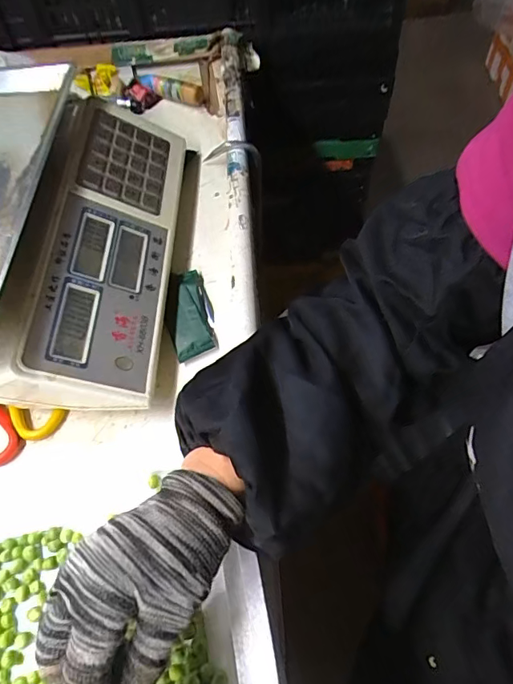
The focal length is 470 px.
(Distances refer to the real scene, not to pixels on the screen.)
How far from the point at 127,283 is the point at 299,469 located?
25.4 cm

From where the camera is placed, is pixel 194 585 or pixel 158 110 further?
pixel 158 110

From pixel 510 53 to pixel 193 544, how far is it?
6.555ft

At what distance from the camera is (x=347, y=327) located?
32.2cm

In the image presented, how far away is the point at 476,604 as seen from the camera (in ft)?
1.401

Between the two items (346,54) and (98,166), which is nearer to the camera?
(98,166)

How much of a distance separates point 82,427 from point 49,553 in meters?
0.123

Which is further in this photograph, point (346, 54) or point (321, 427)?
point (346, 54)

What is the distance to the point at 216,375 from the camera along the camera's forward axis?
1.035ft

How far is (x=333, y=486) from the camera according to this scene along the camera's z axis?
0.285 meters

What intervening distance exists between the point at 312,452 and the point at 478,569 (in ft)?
0.892

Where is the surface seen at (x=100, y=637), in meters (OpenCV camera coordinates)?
(-0.072, 0.137, 0.218)

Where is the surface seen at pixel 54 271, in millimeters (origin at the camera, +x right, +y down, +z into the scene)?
(-174, -60, 407)

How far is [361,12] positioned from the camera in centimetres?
65.0

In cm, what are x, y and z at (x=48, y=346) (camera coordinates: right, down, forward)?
(-16.8, 0.4, 38.3)

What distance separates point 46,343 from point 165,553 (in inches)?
8.60

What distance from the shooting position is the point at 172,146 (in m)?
0.528

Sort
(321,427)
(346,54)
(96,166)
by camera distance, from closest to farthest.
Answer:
1. (321,427)
2. (96,166)
3. (346,54)

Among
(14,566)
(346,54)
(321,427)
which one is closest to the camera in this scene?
(321,427)

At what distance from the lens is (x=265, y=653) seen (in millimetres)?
279

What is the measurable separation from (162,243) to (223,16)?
1.240 feet

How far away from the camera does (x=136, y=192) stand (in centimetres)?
47.9

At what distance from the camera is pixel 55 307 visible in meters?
0.398
